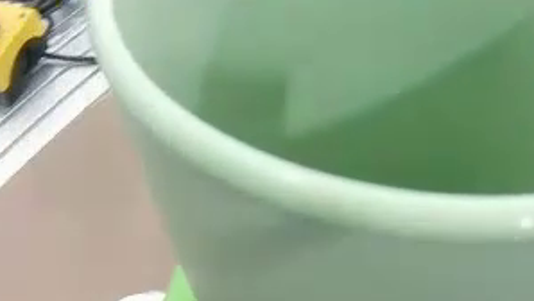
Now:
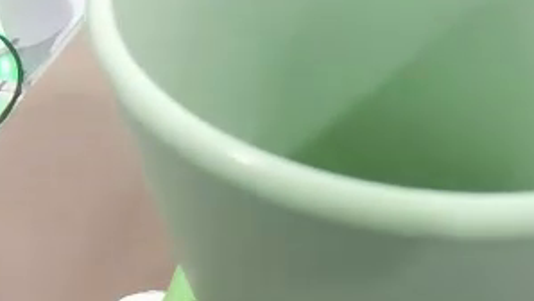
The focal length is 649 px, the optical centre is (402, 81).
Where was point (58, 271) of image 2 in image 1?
hidden
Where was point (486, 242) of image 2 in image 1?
on the gripper
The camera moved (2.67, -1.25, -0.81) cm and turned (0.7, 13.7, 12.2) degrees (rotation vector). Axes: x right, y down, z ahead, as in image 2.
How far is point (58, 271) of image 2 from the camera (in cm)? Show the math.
Match in image 1: hidden, so can't triangulate
Depth by eye ≈ 30.7 cm
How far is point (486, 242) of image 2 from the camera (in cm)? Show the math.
Match in image 1: it moves with the camera, so can't triangulate
Depth by eye ≈ 5.3 cm
